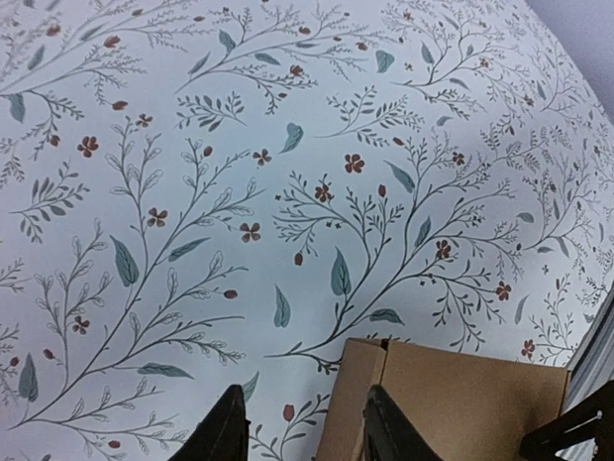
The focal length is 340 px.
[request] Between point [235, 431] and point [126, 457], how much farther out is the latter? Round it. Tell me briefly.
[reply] 8 centimetres, approximately.
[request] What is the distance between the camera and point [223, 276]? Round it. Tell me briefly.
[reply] It's about 21 centimetres away.
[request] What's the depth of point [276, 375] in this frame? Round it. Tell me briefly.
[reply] About 20 centimetres.
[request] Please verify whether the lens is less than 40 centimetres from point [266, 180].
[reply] yes
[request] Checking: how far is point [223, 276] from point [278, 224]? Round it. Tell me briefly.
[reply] My estimate is 5 centimetres.
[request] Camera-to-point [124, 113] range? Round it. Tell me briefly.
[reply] 22 centimetres or so.
